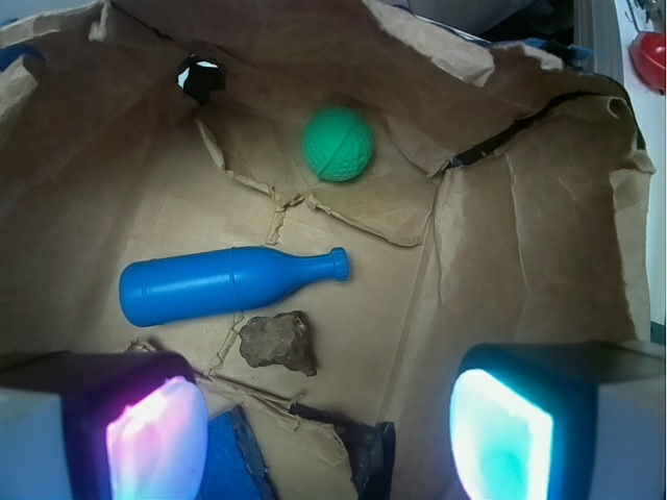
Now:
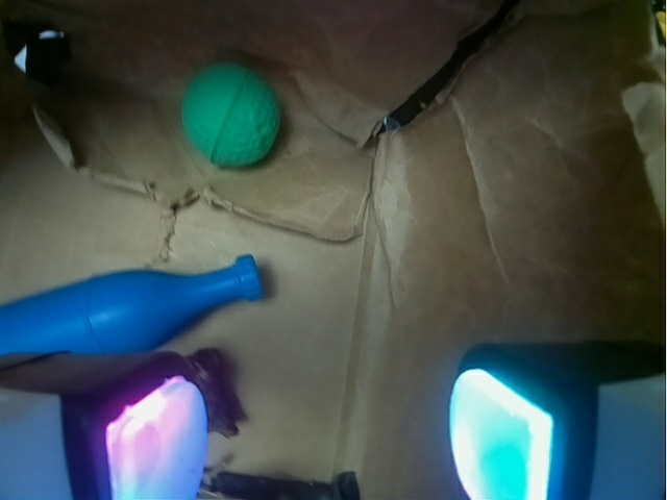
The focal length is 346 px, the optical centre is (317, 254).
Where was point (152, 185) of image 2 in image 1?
[273, 188]
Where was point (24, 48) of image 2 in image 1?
[186, 70]
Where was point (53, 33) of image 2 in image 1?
[210, 64]
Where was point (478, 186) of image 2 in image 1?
[517, 219]
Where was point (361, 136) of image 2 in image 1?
[431, 169]
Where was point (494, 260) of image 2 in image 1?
[522, 273]
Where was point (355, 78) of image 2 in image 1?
[435, 128]
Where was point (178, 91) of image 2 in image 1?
[295, 118]
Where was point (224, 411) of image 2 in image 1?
[309, 357]
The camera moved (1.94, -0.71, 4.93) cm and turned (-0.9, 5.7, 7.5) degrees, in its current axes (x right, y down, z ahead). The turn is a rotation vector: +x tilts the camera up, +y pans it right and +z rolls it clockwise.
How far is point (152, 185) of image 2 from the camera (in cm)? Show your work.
Match in image 1: (273, 188)
Lens distortion: small
With the camera's turn undone = (273, 188) rotated by (0.9, -5.7, -7.5) degrees = (229, 190)
Shift in x = 229 - 152 = 77 px
Pixels from centre = 229 - 317 = -88 px
Depth = (focal length * move right - pixels from centre * move ahead) / shift = (346 * 1.94 - (-88) * 4.93) / 77 = (671.24 - (-433.84)) / 77 = 1105.08 / 77 = 14.4 cm
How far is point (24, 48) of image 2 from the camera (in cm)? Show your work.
Match in image 1: (186, 70)
Lens distortion: too large to triangulate
Depth by eye ≈ 12.4 cm
